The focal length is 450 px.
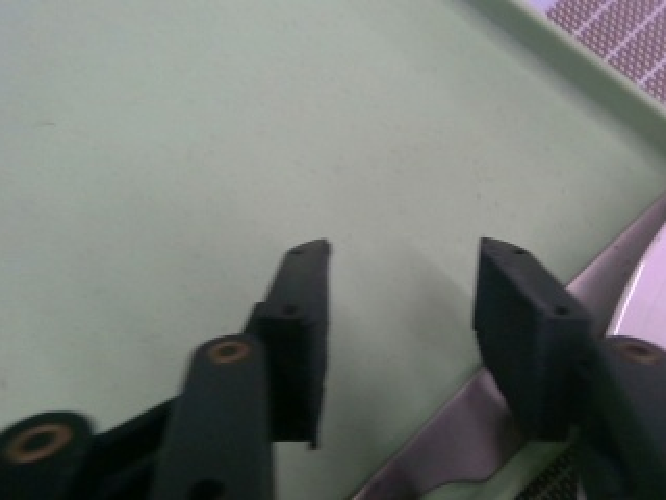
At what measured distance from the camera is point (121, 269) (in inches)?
6.09

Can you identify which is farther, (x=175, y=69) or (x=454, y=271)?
(x=175, y=69)

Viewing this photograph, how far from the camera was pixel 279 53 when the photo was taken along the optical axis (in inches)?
6.26

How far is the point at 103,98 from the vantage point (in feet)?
0.56

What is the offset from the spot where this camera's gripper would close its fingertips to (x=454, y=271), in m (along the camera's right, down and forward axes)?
(0.020, 0.000, 0.020)

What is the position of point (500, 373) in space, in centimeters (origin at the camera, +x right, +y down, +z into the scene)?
(3.3, 2.4, 8.6)

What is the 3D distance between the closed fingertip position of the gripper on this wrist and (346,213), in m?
0.04

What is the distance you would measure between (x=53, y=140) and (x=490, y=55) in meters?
0.16

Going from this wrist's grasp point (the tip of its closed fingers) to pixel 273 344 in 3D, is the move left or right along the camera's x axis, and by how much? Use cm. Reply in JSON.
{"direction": "left", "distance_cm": 2.5}

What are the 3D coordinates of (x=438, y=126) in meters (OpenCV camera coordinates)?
(0.034, -0.039, 0.142)

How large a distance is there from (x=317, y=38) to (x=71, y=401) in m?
0.14

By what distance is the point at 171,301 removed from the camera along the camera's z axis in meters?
0.15

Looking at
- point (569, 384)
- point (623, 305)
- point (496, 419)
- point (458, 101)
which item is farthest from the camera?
point (458, 101)

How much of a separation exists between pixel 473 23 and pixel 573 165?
5.7 cm

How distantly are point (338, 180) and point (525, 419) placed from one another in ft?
0.30

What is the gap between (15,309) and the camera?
160 mm

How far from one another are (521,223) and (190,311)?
106mm

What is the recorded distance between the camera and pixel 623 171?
0.418 feet

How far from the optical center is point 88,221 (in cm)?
16.1

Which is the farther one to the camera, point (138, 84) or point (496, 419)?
point (138, 84)

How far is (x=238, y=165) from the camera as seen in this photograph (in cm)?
15.4

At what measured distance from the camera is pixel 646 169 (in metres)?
0.13

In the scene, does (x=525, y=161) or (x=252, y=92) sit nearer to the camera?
(x=525, y=161)

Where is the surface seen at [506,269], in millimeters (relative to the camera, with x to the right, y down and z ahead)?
(33, 4, 84)

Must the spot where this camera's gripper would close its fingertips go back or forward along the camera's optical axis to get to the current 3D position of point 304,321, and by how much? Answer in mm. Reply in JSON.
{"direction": "back", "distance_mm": 39}

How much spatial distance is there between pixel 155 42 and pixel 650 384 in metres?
0.18

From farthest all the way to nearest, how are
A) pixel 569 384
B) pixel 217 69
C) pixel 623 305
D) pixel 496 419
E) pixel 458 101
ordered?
1. pixel 217 69
2. pixel 458 101
3. pixel 496 419
4. pixel 623 305
5. pixel 569 384
